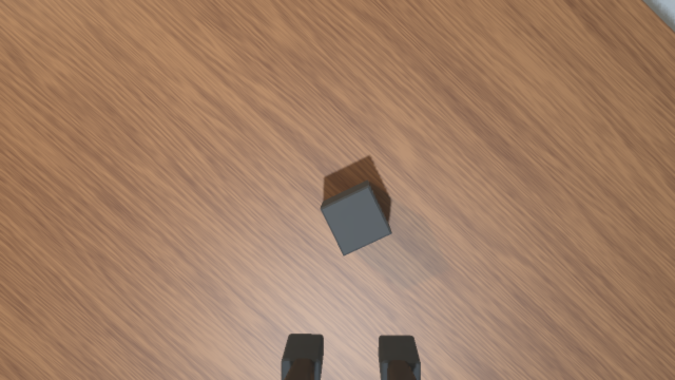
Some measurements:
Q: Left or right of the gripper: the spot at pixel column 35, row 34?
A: Left.
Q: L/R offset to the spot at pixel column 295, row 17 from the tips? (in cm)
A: 4.6 cm left.
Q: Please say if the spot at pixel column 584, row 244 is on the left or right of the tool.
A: Right.
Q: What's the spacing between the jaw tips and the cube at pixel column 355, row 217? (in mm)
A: 262 mm.
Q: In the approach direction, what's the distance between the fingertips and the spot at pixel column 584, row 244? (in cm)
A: 30.1 cm.
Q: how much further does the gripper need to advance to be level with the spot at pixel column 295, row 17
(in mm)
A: 309 mm.
